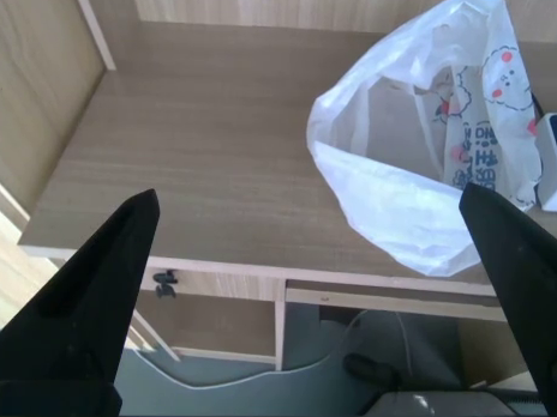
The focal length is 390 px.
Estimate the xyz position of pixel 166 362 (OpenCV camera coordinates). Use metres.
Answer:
(-0.303, 0.414, 1.049)

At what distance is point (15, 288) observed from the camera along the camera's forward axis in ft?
2.362

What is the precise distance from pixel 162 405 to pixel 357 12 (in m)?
0.986

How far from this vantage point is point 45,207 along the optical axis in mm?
481

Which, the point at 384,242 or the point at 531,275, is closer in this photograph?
the point at 531,275

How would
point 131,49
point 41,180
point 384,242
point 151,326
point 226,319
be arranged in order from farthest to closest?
point 226,319 → point 151,326 → point 131,49 → point 41,180 → point 384,242

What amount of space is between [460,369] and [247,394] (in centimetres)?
56.3

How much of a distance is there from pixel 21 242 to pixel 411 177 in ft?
1.443

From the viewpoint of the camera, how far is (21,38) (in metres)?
0.460

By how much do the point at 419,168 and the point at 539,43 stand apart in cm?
39.2

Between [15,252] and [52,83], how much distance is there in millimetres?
253

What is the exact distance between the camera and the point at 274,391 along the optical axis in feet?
3.335

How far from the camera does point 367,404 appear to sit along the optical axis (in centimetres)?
100.5

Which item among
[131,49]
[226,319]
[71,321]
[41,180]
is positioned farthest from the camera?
[226,319]

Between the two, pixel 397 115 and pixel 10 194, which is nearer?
pixel 10 194

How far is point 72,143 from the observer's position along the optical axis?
21.27 inches

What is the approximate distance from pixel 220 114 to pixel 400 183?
303 millimetres

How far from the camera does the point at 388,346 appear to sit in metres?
1.083

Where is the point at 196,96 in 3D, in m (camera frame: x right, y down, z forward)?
(-0.126, -0.168, 0.602)

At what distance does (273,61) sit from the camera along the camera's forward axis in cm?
65.5

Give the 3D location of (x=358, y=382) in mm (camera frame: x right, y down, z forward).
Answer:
(204, 455, 1031)

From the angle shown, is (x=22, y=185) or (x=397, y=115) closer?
(x=22, y=185)

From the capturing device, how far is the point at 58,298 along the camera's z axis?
82 millimetres
